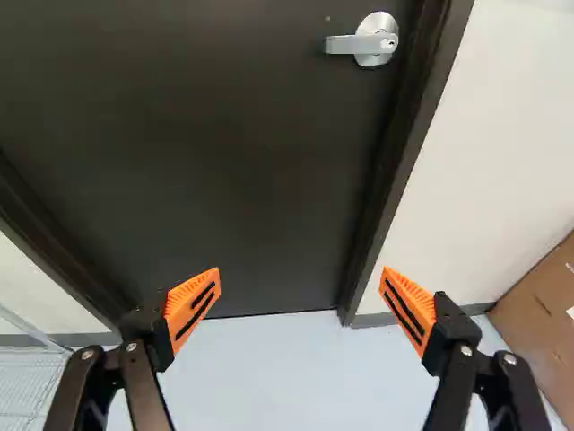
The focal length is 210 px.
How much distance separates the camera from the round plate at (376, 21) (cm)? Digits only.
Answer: 37.1
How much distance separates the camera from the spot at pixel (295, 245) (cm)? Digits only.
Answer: 73.3
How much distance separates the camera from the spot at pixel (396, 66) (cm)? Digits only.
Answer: 42.8
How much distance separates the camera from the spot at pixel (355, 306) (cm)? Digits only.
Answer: 85.3
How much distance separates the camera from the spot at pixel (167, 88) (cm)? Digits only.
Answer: 42.0
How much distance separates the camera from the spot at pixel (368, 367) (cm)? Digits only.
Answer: 82.1
